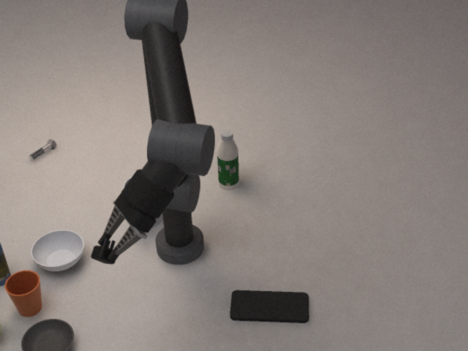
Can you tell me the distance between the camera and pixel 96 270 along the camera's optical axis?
5.103 feet

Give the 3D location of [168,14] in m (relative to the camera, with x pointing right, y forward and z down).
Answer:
(-0.111, 1.197, -0.271)

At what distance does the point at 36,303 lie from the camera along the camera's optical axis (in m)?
1.444

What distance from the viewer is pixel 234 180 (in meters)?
1.741

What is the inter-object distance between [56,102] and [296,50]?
30.56 inches

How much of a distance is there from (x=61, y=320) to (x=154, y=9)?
2.131 feet

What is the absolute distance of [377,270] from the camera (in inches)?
60.40

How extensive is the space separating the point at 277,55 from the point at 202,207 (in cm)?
75.7

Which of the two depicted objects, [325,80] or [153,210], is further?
[325,80]

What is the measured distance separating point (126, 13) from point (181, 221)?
0.483 m

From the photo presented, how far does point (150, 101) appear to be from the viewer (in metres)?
1.334

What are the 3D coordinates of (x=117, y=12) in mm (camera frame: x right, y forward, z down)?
(-417, 2538, -585)

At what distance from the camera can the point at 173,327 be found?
142.8 cm

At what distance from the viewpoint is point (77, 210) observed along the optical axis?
1713mm

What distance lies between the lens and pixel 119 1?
2602mm

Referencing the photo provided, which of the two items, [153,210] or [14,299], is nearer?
[153,210]

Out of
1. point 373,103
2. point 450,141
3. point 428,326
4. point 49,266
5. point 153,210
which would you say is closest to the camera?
point 153,210
